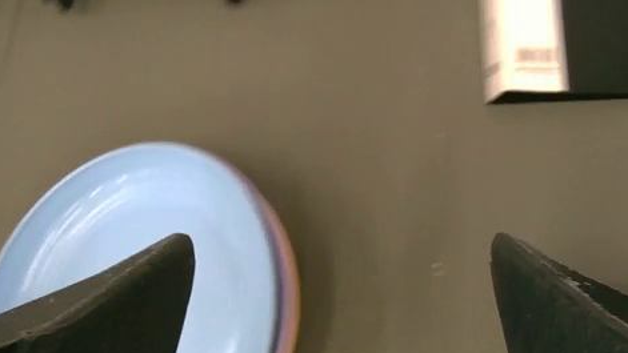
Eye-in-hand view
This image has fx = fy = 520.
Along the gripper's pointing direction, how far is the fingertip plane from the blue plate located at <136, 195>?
~12.8 centimetres
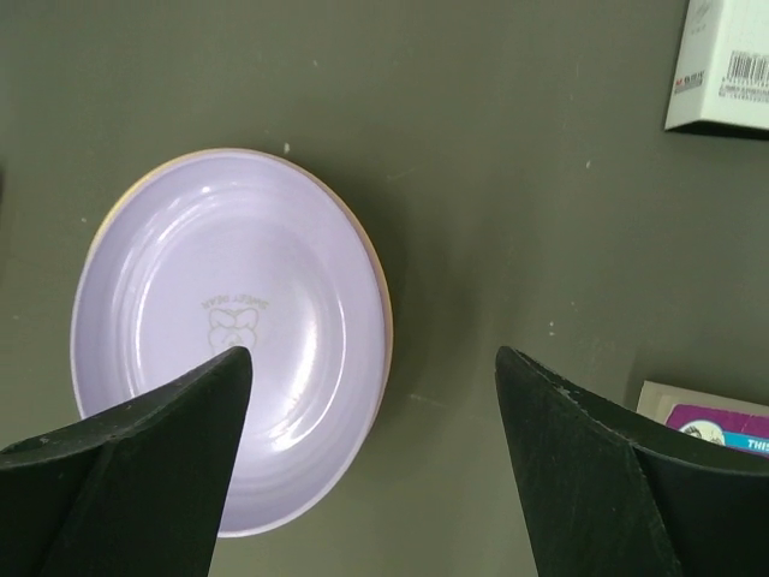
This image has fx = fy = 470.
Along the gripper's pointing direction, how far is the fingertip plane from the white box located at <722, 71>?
~12.5 centimetres
